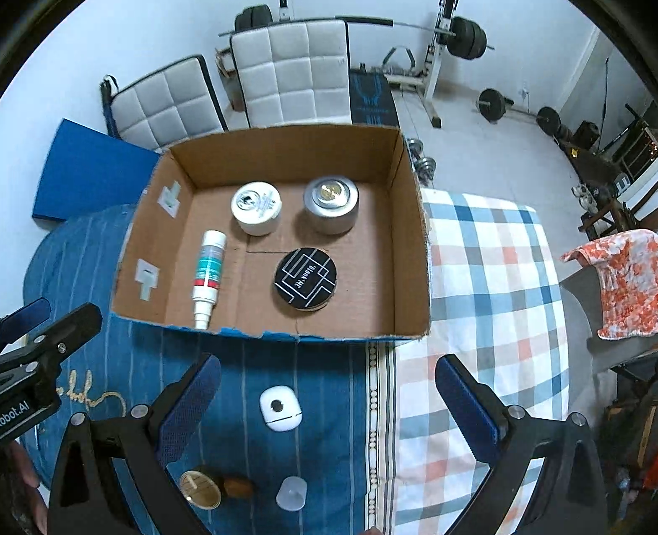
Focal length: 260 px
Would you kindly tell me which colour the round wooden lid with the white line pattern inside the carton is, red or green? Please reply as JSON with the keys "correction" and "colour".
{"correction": "The round item with the white line pattern is neither red nor green, and it does not look wooden.", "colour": "black"}
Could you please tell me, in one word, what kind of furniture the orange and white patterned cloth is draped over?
Chair
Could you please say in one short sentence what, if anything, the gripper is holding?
The gripper is not holding anything.
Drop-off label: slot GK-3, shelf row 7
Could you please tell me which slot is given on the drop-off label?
Slot GK-3
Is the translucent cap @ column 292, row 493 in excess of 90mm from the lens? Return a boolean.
true
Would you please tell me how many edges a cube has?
Twelve edges
